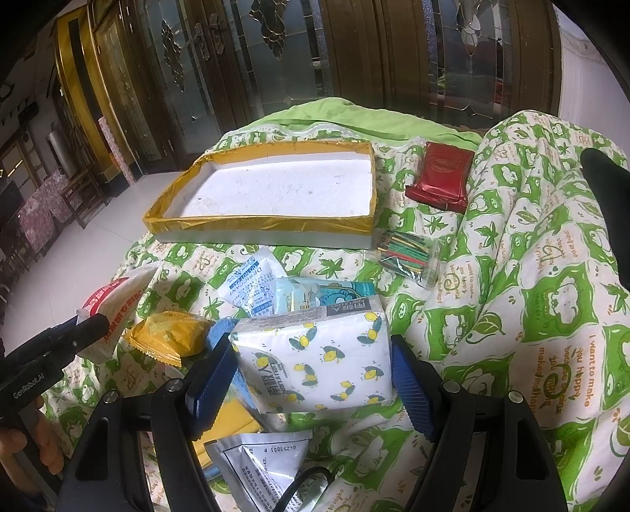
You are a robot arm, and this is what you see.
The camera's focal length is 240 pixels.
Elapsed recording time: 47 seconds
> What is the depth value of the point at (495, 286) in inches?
5.7 inches.
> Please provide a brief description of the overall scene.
The photo shows an indoor space in which a gripper with blue pads holds a white package decorated with yellow lemons. Several packets, a shallow white box edged with yellow tape, and a dark red package lie on a green and white patterned fabric. Dark-framed doors with decorative glass panels stand in the background.
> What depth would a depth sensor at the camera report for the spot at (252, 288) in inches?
7.4 inches.
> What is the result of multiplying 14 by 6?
The result of multiplying 14 by 6 is 84.
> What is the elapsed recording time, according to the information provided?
The elapsed recording time is 47 seconds.
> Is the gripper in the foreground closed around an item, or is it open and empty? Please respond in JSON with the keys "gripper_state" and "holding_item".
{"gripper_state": "closed around an item", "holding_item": true}
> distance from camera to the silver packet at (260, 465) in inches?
4.2 inches.
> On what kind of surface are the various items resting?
The items are resting on a patterned fabric covering with green and white designs.
